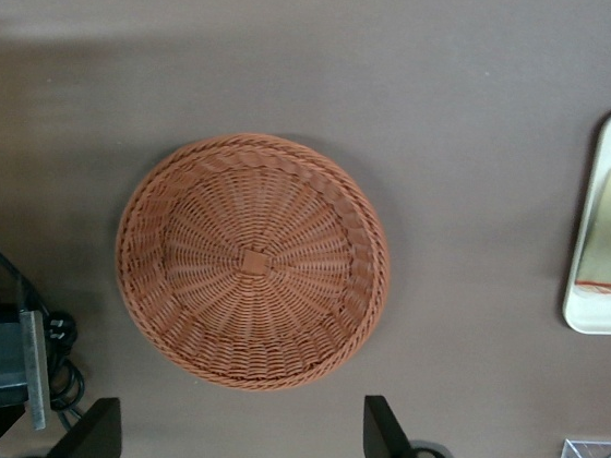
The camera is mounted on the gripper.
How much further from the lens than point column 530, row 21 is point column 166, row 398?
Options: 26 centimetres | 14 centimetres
14 centimetres

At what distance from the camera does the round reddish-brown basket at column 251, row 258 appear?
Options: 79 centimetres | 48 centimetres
48 centimetres

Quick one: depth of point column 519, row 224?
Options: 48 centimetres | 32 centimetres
48 centimetres

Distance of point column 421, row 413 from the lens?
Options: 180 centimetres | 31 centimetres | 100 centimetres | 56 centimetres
56 centimetres

